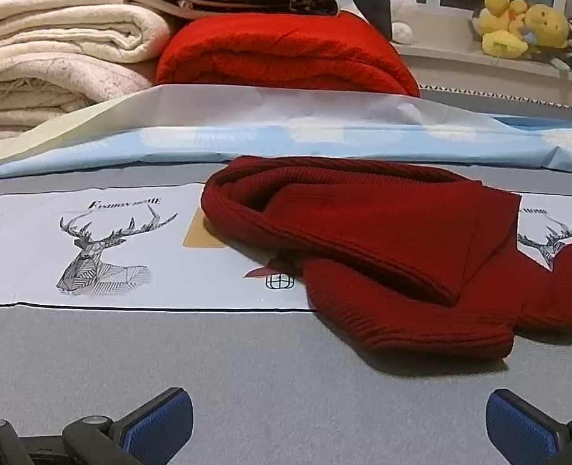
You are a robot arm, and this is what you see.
What's the range from the camera to the surface at (279,149) (centimetres)?
Around 88.7 cm.
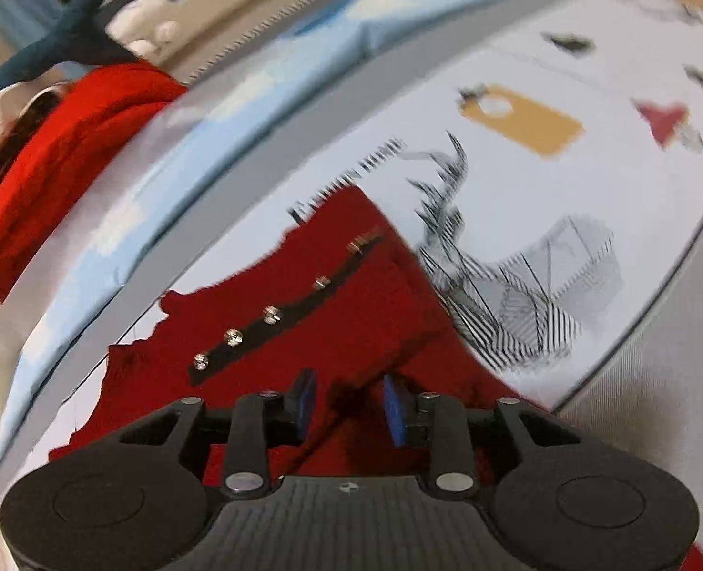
What's the range from the camera to the surface at (66,168) (centimetres)?
Around 43.5 cm.
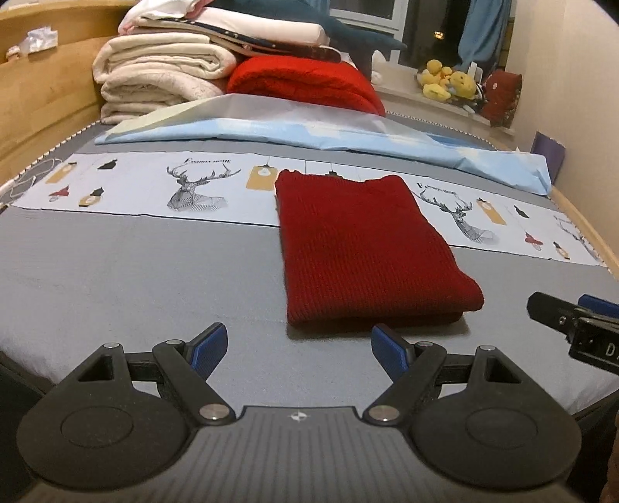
What's the range from the camera to the surface at (66,182) (centimetres)?
Around 57.1 cm.
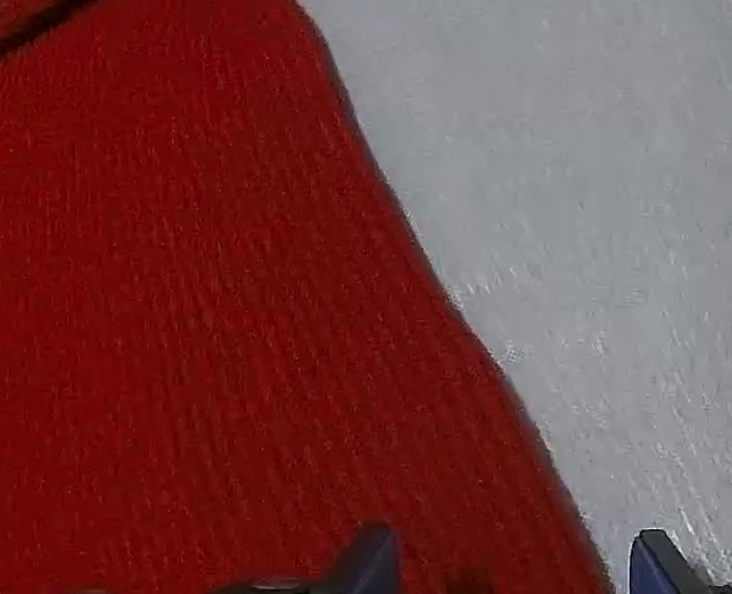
What's the range from the camera to the surface at (368,252) (centimetres)?
Around 25.4 cm.
